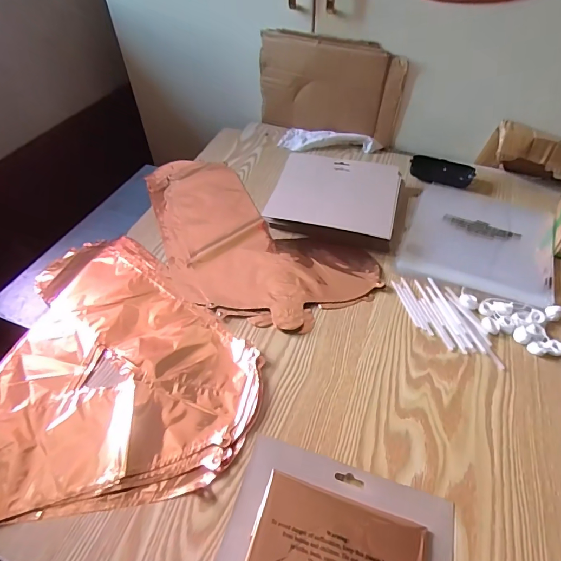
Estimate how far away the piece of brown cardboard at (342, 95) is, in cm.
74.8
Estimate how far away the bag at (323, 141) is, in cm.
77.6
